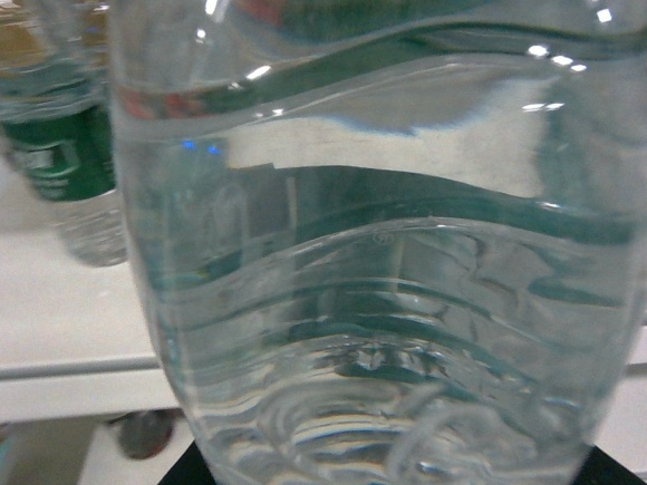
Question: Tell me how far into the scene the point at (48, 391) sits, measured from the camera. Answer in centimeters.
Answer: 26.1 cm

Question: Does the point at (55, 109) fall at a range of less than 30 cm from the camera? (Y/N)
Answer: Y

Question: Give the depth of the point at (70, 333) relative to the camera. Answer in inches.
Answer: 11.3 in

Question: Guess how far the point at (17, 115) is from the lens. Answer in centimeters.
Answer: 23.9 cm

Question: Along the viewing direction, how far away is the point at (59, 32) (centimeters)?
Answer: 22.9 cm

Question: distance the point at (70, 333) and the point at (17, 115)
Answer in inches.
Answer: 5.4 in

